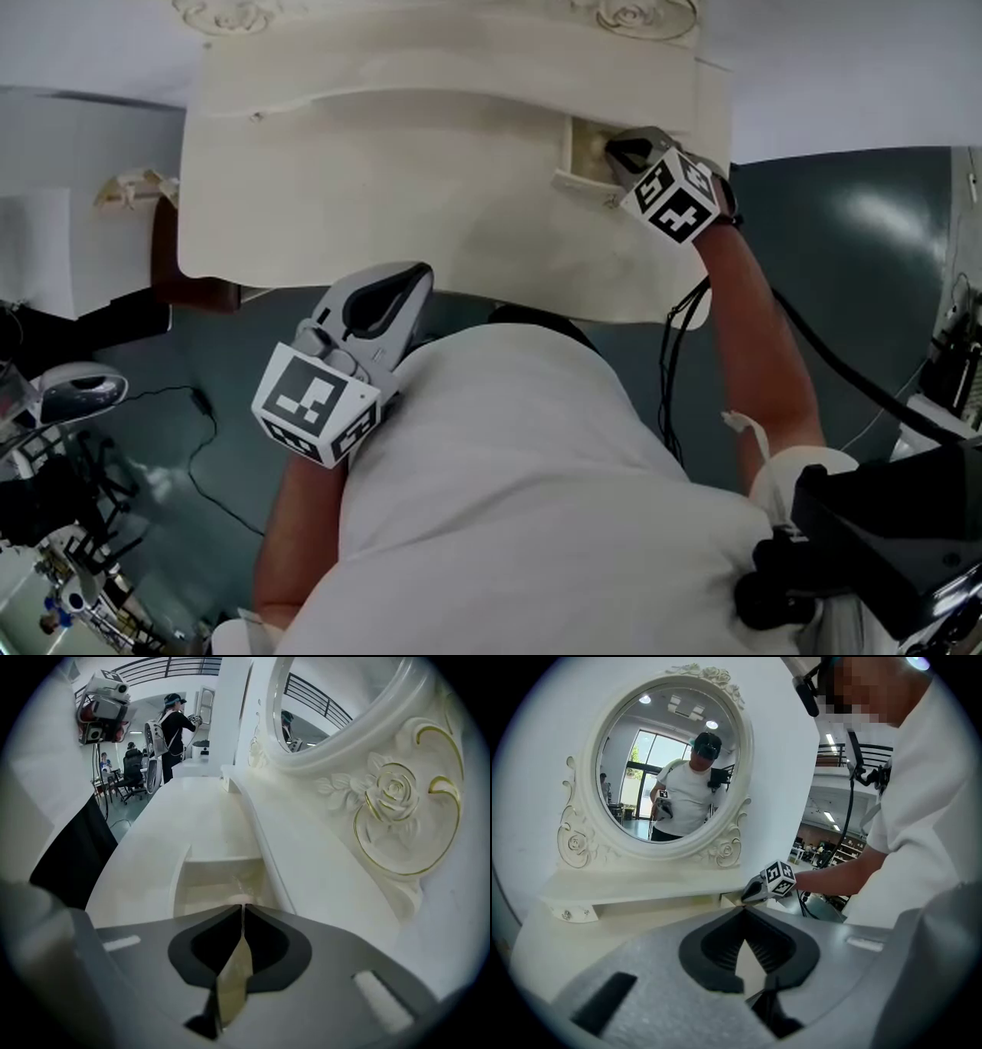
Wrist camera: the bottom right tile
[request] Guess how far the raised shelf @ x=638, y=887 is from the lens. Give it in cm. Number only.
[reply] 25.4
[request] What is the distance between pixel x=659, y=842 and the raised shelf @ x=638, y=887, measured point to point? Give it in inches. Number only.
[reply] 6.2
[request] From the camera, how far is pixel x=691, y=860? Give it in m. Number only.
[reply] 0.402
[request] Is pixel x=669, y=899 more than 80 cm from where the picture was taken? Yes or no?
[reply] no
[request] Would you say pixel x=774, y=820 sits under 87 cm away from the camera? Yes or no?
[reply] yes
